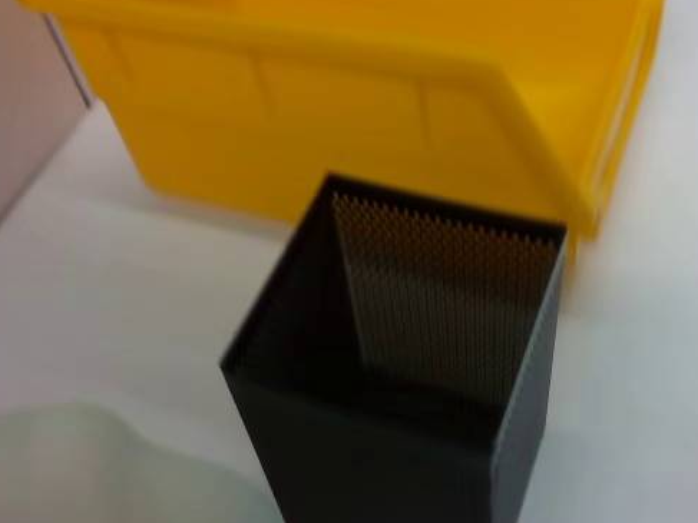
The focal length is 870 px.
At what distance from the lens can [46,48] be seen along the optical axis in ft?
1.405

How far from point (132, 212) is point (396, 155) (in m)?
0.153

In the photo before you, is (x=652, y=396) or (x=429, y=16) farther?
(x=429, y=16)

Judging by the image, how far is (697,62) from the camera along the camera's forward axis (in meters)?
0.424

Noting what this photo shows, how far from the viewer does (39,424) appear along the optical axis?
28.6 cm

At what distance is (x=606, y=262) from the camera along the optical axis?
35.9 centimetres

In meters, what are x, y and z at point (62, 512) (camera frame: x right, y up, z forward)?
(-0.096, -0.084, 0.293)

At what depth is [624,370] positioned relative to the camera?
0.327 m

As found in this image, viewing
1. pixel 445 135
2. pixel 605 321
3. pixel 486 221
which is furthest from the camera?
pixel 605 321

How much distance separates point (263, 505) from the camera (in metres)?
0.260

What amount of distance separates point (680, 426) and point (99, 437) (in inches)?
7.82

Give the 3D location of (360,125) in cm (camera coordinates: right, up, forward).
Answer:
(0.4, 4.9, 31.6)

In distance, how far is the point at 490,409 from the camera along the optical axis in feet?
1.051

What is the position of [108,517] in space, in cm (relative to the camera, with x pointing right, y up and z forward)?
(-7.9, -8.5, 28.8)

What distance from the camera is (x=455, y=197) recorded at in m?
0.327

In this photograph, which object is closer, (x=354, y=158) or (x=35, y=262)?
(x=354, y=158)

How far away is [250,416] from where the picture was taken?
0.230 metres

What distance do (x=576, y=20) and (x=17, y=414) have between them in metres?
0.281

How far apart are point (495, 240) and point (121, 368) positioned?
0.182m

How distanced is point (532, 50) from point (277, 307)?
0.227 meters

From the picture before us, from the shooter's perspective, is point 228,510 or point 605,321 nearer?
point 228,510

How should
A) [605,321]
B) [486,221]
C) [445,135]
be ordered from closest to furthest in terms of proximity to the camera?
[486,221] → [445,135] → [605,321]

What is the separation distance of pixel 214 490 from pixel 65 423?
0.188ft
